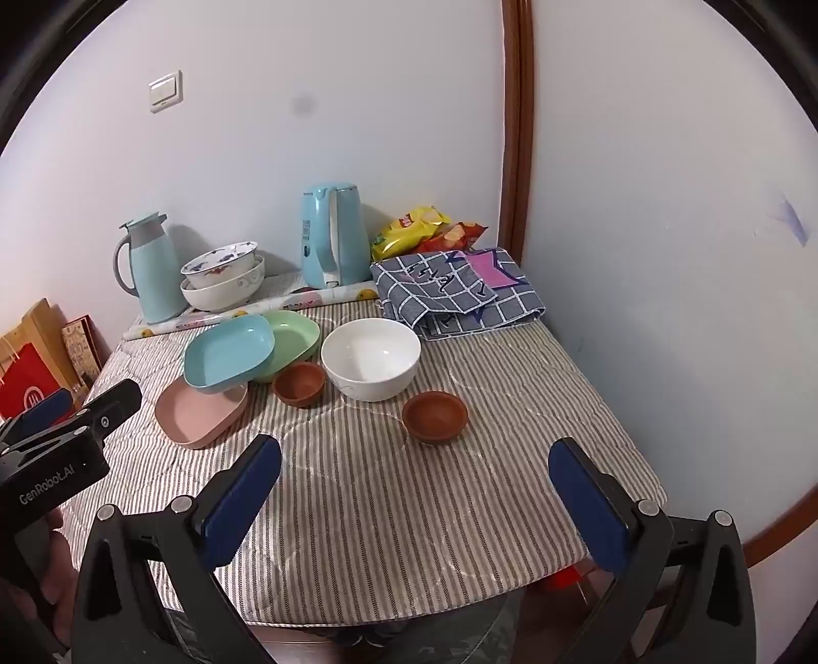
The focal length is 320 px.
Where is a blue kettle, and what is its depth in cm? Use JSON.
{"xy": [333, 234], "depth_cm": 53.3}
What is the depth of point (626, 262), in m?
0.425
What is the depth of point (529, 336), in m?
0.505
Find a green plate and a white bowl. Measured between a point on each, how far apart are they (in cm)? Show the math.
Green plate: at (296, 333), depth ≈ 50.4 cm
White bowl: at (370, 358), depth ≈ 42.7 cm
Offset across the image ≈ 14.5 cm
Depth offset = 50.4 − 42.7 = 7.7 cm
Straight-line distance = √(offset across the image² + depth offset²) = √(14.5² + 7.7²) = 16.4 cm
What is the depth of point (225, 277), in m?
0.513
